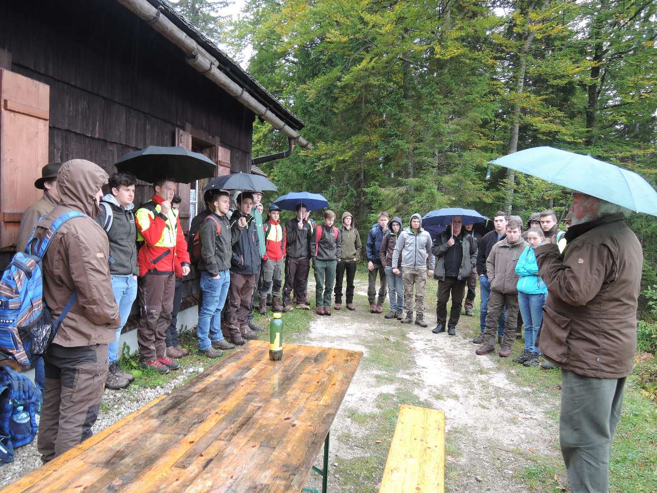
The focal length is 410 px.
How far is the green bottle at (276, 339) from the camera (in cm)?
295.9
